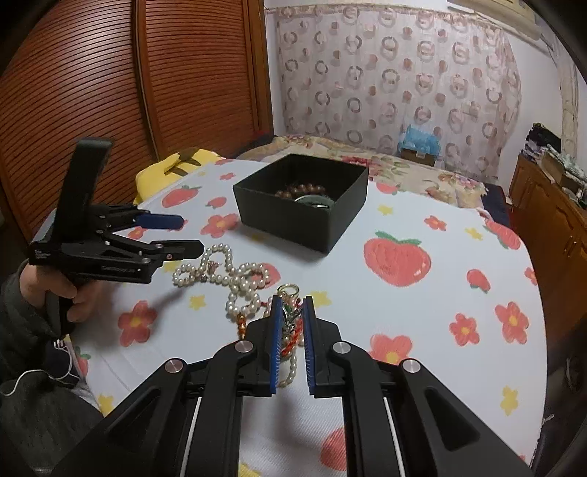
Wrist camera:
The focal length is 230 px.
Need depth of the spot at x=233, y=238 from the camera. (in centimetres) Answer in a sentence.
The spot at x=233, y=238 appears at a camera distance of 27.5 cm.

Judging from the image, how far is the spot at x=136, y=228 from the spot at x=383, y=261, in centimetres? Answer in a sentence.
Between the spot at x=136, y=228 and the spot at x=383, y=261, the distance is 37.9 cm.

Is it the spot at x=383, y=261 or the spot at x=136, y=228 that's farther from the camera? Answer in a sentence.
Of the spot at x=383, y=261 and the spot at x=136, y=228, the more remote from the camera is the spot at x=136, y=228.

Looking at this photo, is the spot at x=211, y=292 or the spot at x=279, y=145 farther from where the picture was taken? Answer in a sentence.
When the spot at x=211, y=292 and the spot at x=279, y=145 are compared by camera distance, the farther is the spot at x=279, y=145.

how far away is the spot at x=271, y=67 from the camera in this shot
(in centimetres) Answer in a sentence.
The spot at x=271, y=67 lies at roughly 177.6 cm from the camera.

